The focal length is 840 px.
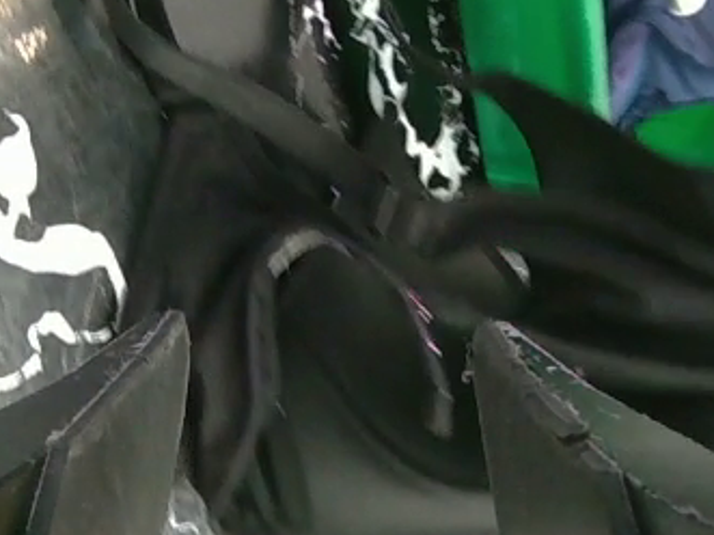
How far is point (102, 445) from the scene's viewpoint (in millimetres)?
101

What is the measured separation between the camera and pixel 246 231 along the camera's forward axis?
244 mm

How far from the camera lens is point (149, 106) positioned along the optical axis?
22.5 cm

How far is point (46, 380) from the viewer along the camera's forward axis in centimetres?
21.8

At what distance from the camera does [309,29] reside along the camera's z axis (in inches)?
10.44

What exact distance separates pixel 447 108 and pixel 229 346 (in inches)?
5.73

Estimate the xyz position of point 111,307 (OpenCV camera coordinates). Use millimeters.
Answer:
(-67, 11, 230)

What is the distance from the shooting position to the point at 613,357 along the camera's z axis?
207 millimetres

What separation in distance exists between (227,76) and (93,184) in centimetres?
4.7

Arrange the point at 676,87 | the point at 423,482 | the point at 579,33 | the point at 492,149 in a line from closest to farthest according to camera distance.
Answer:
the point at 423,482 → the point at 579,33 → the point at 492,149 → the point at 676,87

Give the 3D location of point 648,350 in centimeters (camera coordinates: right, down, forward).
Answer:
(7.0, 2.0, 20.5)

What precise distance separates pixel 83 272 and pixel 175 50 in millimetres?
64

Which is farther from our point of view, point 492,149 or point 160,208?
point 492,149

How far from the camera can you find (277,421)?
24.2 centimetres

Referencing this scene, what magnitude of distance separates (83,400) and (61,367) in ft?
0.409

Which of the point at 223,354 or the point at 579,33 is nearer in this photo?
the point at 223,354

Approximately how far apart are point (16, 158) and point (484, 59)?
189mm

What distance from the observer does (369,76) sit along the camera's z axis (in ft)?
0.961

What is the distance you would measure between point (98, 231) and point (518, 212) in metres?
0.110

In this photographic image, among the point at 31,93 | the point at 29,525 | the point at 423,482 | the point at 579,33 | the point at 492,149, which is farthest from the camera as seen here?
the point at 492,149

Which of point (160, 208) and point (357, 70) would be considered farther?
point (357, 70)

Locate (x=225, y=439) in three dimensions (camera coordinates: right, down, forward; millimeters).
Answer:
(-38, 49, 244)

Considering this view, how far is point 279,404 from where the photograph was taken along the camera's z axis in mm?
242
